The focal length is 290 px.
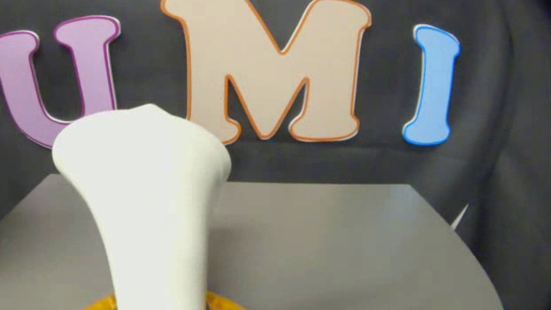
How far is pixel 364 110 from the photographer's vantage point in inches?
20.40

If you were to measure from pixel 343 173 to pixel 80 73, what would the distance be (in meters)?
0.53

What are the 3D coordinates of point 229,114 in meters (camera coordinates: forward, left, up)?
(0.462, 0.073, 0.077)

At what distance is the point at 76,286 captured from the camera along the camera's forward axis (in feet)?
0.57

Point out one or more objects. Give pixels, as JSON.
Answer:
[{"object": "upright garment steamer", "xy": [150, 236]}]

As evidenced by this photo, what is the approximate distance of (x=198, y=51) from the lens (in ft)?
1.32

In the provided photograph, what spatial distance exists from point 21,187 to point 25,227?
1.023ft

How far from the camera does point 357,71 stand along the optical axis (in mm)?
482

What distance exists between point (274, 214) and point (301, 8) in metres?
0.37

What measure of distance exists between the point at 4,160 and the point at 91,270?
437 mm

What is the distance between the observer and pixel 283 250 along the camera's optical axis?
0.952 feet

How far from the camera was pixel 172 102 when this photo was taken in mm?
428

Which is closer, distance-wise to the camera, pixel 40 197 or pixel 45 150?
pixel 40 197

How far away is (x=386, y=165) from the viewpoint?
0.59 m

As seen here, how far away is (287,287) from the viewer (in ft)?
0.77

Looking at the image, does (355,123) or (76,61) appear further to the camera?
(355,123)

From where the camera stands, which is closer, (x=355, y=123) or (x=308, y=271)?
(x=308, y=271)

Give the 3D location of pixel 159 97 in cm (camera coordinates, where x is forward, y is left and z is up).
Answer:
(41.9, 17.9, 10.8)
